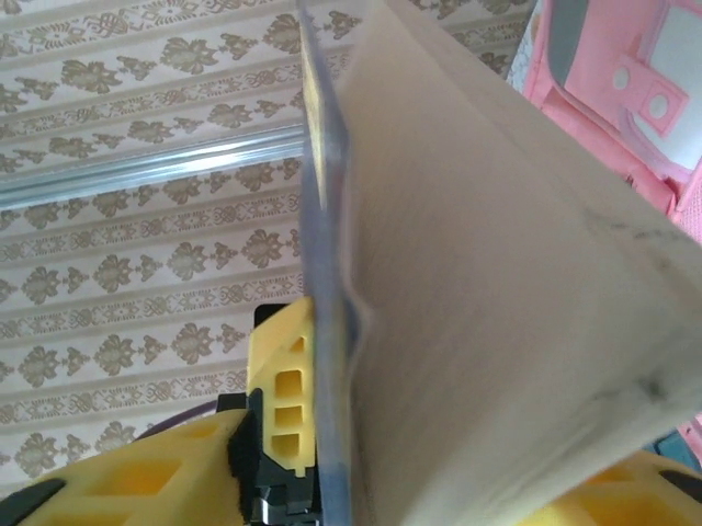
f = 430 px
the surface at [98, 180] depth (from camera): 76.1 cm
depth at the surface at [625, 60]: 25.3 cm
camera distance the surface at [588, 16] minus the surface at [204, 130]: -43.2 cm
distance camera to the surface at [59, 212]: 78.1 cm
